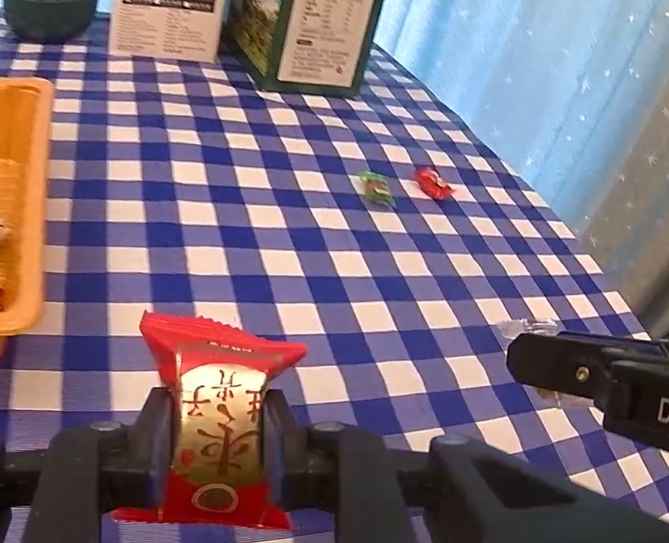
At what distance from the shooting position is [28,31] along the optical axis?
1.905 feet

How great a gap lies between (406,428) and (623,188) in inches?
45.49

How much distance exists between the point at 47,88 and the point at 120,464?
15.74 inches

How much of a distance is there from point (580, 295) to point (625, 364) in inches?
15.62

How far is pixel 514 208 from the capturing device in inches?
23.52

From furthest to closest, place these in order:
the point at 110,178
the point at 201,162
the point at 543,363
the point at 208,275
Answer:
the point at 201,162 > the point at 110,178 > the point at 208,275 > the point at 543,363

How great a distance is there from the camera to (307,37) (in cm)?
60.3

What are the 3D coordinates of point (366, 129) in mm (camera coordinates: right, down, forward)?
(38, -157, 622)

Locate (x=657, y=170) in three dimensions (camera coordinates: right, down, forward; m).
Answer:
(0.775, -0.226, 1.172)

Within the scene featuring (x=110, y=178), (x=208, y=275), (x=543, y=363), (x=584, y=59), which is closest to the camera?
(x=543, y=363)

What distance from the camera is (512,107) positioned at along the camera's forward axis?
1.043 meters

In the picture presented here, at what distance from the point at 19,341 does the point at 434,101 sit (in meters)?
0.628

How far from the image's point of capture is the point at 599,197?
1.274 metres

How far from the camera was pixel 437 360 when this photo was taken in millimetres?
392

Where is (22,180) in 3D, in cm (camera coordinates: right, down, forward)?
(-21.7, -6.5, 35.4)

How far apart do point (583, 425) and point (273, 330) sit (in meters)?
0.241

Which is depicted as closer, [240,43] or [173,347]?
[173,347]

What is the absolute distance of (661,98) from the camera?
1084 millimetres

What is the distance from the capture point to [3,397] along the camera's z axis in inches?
10.38

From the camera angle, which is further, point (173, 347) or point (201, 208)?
point (201, 208)

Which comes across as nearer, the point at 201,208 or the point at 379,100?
the point at 201,208

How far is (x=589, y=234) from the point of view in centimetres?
134.4

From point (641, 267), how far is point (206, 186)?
1.193m
